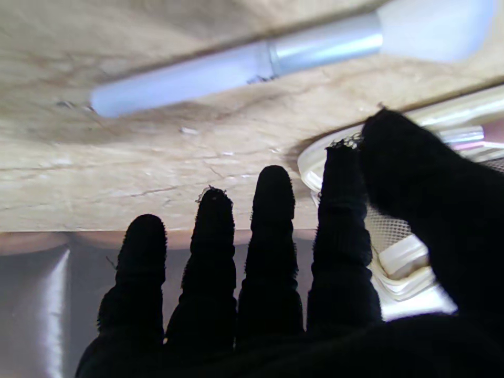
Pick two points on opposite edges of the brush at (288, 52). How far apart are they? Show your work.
Real size ≈ 16.3 cm
Edges: (116, 81), (490, 19)
Apparent size = √((490 - 116)² + (81 - 19)²) = 379 px
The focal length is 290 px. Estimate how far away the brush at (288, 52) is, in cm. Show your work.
Distance = focal length · real size / apparent size = 290 · 16.3 / 379 = 12.5 cm
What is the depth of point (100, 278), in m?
0.435
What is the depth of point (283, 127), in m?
0.187
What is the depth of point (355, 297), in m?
0.101
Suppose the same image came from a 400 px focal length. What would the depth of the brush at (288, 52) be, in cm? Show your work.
Distance = focal length · real size / apparent size = 400 · 16.3 / 379 = 17.2 cm
